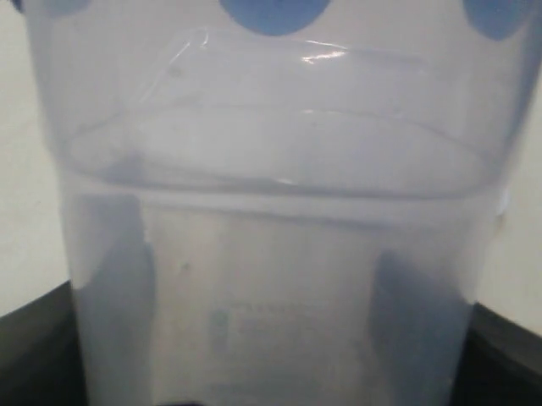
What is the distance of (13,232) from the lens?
0.226 m

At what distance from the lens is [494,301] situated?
0.195 metres

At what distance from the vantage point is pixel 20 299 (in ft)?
0.643

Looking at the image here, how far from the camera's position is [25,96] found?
0.317 m

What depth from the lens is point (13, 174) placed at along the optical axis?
256mm

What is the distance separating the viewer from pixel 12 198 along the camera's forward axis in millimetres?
243

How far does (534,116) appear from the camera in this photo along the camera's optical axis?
300mm

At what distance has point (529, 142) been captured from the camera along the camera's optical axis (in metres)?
0.281

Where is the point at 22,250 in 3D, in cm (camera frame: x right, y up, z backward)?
(-12.7, -3.4, -21.7)

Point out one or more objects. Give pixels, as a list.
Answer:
- clear container (271, 255)

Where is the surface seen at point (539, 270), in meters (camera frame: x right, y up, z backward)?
(0.134, -0.043, -0.209)
